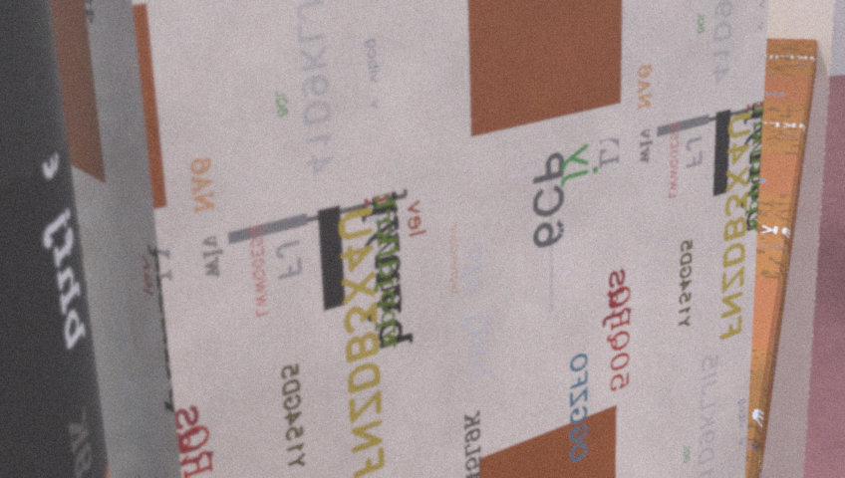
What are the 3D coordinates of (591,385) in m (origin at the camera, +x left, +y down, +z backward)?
(-0.039, 0.034, -0.317)

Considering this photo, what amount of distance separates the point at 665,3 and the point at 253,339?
118 mm

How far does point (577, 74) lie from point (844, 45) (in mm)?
4111

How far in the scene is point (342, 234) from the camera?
264mm

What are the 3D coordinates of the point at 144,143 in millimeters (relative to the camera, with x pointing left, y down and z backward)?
(48, -16, -235)

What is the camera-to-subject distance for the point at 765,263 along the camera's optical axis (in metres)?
0.590

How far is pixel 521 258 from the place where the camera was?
11.55 inches

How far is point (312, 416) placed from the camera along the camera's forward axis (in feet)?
0.888

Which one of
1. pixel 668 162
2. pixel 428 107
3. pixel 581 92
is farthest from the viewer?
pixel 668 162

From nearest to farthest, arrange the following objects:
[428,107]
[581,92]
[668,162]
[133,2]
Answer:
[133,2] → [428,107] → [581,92] → [668,162]

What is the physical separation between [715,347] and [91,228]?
159 mm

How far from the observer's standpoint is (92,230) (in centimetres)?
26.6

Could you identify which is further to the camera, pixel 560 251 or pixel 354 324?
pixel 560 251

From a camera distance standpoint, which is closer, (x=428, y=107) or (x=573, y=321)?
(x=428, y=107)

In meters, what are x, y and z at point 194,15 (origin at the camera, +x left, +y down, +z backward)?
(0.039, -0.038, -0.234)

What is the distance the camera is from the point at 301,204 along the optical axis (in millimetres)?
257

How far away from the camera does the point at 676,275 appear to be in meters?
0.324

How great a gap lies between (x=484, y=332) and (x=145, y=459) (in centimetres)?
7.5

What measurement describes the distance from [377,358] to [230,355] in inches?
1.34

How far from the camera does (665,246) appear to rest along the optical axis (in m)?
0.320

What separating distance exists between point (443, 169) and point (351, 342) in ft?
0.128

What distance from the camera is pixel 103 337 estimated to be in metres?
0.274
